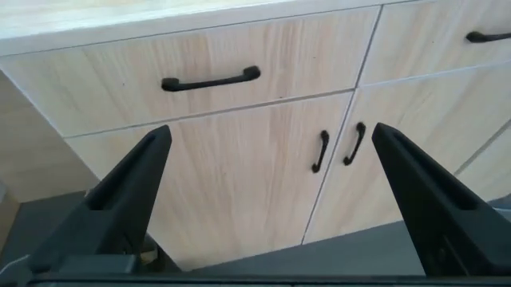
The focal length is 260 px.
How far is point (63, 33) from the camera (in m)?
0.26
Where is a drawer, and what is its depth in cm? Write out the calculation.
Position in the image: (91, 84)
Edge pixels: (29, 97), (365, 49)
Apparent size = √((365 - 29)² + (97 - 49)²) = 339 px
True size ≈ 43.9 cm
Distance = focal length × true size / apparent size = 260 × 43.9 / 339 = 33.7 cm
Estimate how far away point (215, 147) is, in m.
0.47
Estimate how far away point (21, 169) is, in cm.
109.6
